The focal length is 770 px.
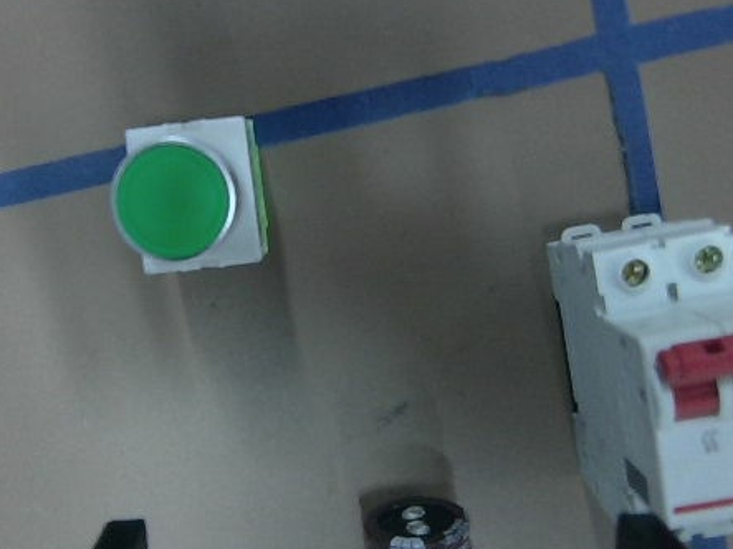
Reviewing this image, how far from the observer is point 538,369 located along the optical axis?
0.24 metres

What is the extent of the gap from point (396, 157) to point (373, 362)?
63 millimetres

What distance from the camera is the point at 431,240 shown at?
0.756 feet

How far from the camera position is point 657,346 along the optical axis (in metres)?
0.17

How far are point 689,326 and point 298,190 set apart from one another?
0.11m

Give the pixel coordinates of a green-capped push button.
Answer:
[181,197]

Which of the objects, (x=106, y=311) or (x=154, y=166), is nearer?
(x=154, y=166)

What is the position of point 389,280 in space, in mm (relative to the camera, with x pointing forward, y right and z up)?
(232, 7, -2)

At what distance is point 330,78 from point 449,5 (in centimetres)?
4.0

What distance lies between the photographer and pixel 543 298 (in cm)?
23.6

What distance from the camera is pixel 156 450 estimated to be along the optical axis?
23.5cm

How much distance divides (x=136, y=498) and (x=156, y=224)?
0.366 feet

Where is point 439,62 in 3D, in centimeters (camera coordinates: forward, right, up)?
(22.3, 2.1, 6.2)

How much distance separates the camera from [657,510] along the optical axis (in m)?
0.18

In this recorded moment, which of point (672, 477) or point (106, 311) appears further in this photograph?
point (106, 311)

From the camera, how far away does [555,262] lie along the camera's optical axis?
22.6 centimetres

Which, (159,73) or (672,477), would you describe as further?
(159,73)

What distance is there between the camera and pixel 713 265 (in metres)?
0.19
